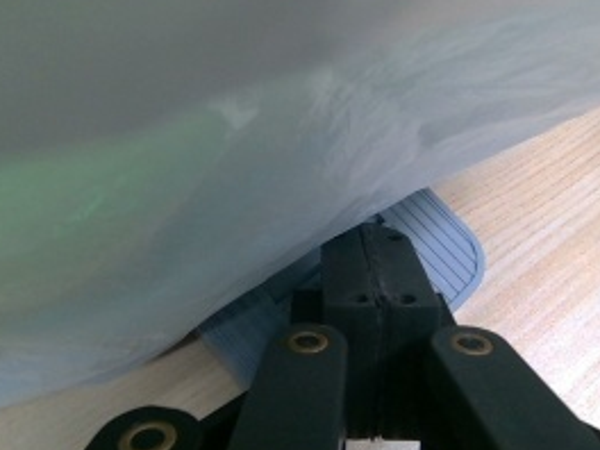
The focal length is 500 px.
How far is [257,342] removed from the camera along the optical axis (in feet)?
0.322

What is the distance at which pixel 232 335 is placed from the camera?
0.106 metres

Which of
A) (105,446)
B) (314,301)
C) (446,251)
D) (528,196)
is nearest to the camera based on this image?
(105,446)

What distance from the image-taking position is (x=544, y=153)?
0.159m

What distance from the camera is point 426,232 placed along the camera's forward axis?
12.6 centimetres

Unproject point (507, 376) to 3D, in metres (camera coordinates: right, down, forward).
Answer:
(0.027, 0.020, 0.063)

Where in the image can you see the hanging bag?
(178,198)

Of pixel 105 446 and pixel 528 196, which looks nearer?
pixel 105 446

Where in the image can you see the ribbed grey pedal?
(442,253)

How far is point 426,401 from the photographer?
76 mm

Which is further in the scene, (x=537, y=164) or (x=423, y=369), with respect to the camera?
(x=537, y=164)

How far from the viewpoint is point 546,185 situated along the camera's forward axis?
0.152 metres

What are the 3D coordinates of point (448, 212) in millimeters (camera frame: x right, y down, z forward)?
(40, -3, 130)

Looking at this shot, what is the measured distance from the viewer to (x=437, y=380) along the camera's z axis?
2.65 inches

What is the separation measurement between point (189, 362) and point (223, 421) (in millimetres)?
52

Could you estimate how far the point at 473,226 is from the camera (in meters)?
0.140

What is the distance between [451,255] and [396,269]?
0.041 m
